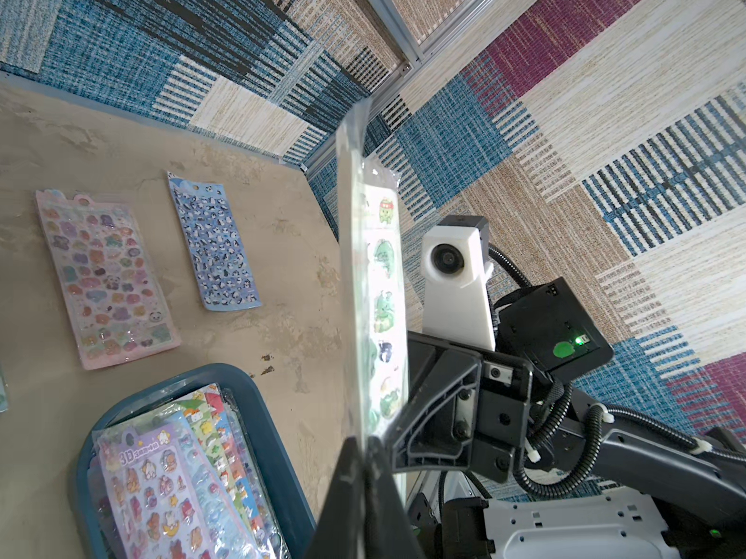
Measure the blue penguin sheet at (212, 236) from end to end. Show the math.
True size ≈ 21.1 cm
Edge pixels: (197, 182), (234, 310)
Apparent size = √((234 − 197)² + (310 − 182)²) = 133 px
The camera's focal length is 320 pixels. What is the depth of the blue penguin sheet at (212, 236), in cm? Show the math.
Distance = focal length × true size / apparent size = 320 × 21.1 / 133 = 50.8 cm
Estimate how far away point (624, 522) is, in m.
0.320
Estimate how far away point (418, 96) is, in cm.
75.0
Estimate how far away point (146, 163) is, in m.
0.468
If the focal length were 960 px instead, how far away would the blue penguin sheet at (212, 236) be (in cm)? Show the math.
Distance = focal length × true size / apparent size = 960 × 21.1 / 133 = 152.3 cm
